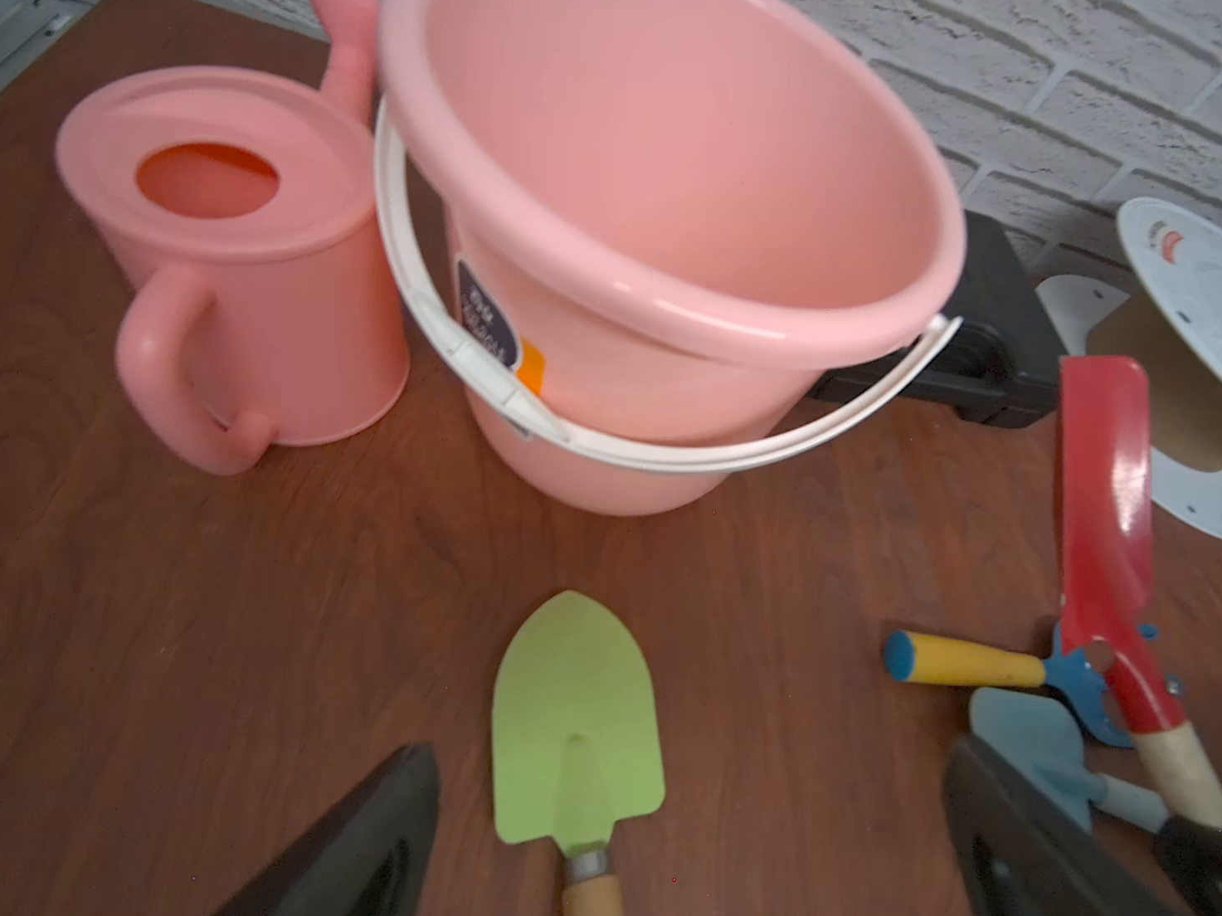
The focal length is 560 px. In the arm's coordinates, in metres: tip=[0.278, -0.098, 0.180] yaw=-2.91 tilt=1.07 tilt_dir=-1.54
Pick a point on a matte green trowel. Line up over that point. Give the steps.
Matte green trowel: at (572, 705)
Where the gripper would land: (549, 796)
Error right in the picture ≈ 0.006 m
Error up in the picture ≈ 0.034 m
Picture right, in the arm's axes = (cos(yaw), sin(yaw)) = (cos(-2.91), sin(-2.91)) = (-0.973, -0.230)
Picture up, in the arm's axes = (-sin(yaw), cos(yaw)) = (0.230, -0.973)
Move = error right · picture right + error up · picture up = 0.006 · (-0.973, -0.230) + 0.034 · (0.230, -0.973) = (0.002, -0.034) m
New position = tip + move = (0.278, -0.098) + (0.002, -0.034) = (0.280, -0.132) m
Distance to move = √(0.002² + (-0.034)²) = 0.034 m
Lined up already (within 0.02 m)? 0.034 ≥ 0.02, so no
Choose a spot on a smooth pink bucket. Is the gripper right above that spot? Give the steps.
Smooth pink bucket: at (684, 396)
Where the gripper would land: (549, 796)
Error right in the picture ≈ 0.012 m
Error up in the picture ≈ 0.103 m
Picture right, in the arm's axes = (cos(yaw), sin(yaw)) = (cos(-2.91), sin(-2.91)) = (-0.973, -0.230)
Picture up, in the arm's axes = (-sin(yaw), cos(yaw)) = (0.230, -0.973)
Move = error right · picture right + error up · picture up = 0.012 · (-0.973, -0.230) + 0.103 · (0.230, -0.973) = (0.012, -0.103) m
New position = tip + move = (0.278, -0.098) + (0.012, -0.103) = (0.290, -0.201) m
Distance to move = √(0.012² + (-0.103)²) = 0.104 m
Lined up (within 0.02 m)? 0.104 ≥ 0.02, so no
